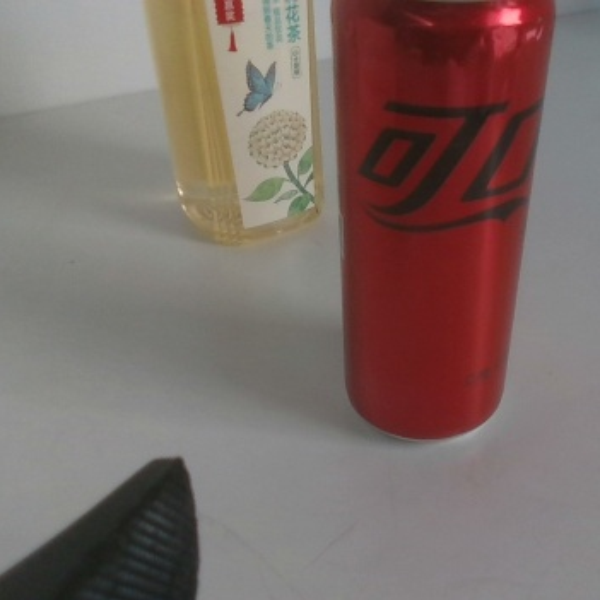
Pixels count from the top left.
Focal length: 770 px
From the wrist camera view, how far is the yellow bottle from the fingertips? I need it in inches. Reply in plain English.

9.3 inches from the fingertips.

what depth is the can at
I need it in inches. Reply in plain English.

Around 8.1 inches.

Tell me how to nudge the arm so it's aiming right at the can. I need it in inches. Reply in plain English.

Roughly 0.1 inches right and 0.8 inches up.

